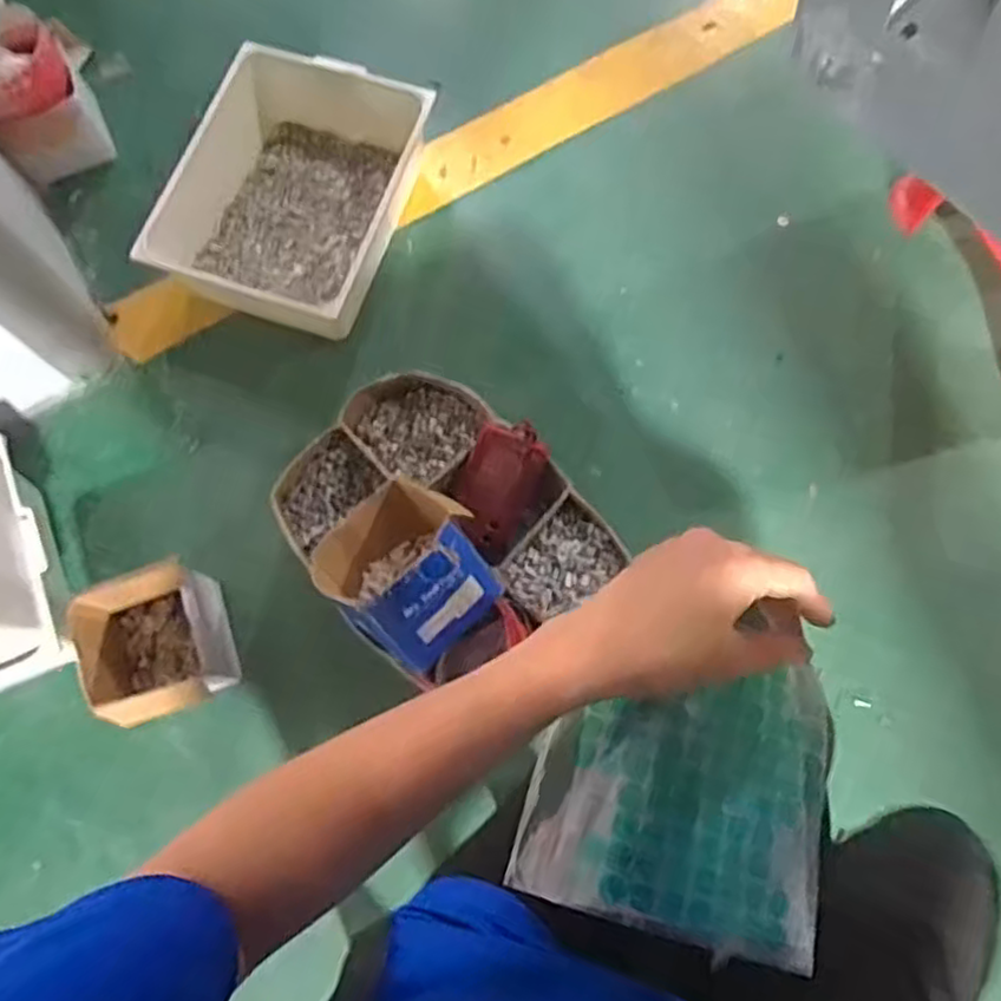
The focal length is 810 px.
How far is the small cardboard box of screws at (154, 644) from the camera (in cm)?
93.8
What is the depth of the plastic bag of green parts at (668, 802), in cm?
37.9
